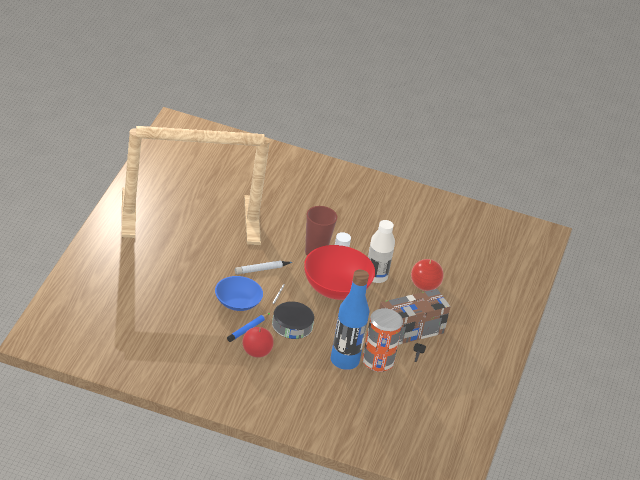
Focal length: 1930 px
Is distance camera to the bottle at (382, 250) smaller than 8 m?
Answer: Yes.
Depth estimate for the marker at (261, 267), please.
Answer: 4.11 m.
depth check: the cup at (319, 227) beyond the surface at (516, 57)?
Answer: No.
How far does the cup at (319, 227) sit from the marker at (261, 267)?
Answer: 0.15 m.
